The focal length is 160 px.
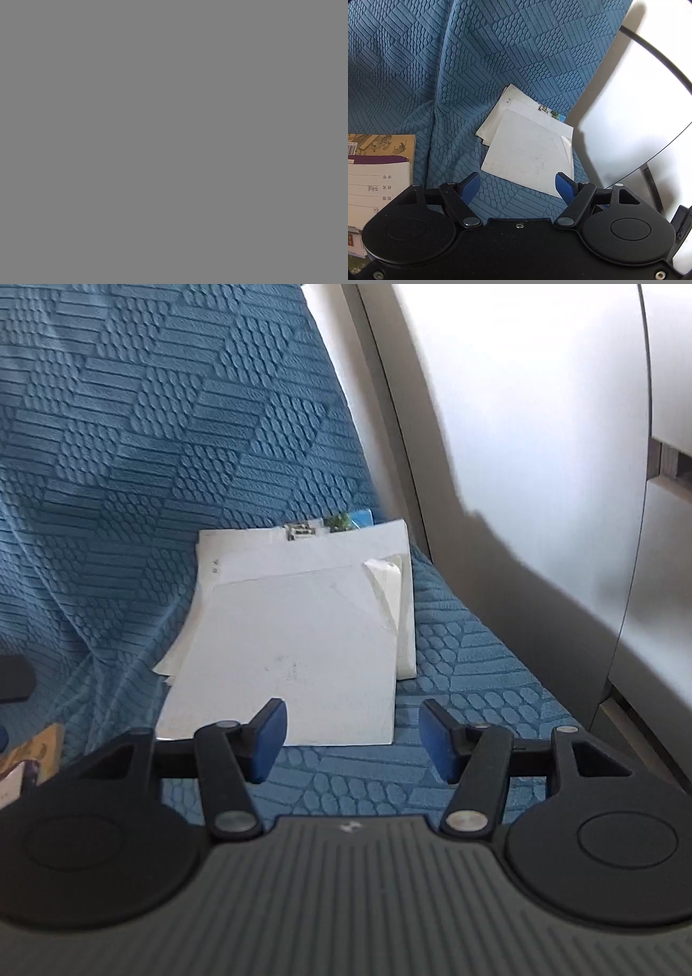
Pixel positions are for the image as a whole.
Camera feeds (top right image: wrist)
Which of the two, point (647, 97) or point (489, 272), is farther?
point (647, 97)

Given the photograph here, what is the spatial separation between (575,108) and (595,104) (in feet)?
0.293

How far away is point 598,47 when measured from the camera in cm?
30.5

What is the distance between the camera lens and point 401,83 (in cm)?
28.1

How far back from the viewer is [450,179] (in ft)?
0.811

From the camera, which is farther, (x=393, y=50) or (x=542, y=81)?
(x=542, y=81)

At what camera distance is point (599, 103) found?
46.2 centimetres

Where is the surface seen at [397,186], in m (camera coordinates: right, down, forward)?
(-0.162, 0.068, 0.163)

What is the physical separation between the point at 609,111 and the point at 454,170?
17.26 inches

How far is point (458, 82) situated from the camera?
301 mm

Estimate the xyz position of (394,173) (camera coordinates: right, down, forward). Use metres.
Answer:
(-0.175, 0.052, 0.172)

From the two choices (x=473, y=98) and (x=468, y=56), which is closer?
(x=468, y=56)

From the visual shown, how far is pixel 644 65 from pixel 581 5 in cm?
23.4

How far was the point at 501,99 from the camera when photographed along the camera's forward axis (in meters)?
0.389

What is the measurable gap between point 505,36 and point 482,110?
0.169m

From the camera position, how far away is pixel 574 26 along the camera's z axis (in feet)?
0.875

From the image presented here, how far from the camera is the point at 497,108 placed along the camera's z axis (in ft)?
1.255

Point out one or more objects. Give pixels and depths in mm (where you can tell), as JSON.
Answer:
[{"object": "book", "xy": [380, 148], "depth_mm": 211}, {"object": "colourful printed strip", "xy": [549, 112], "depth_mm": 437}, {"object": "lined form", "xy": [375, 183]}, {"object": "blue quilted cover", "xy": [455, 64], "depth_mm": 267}]
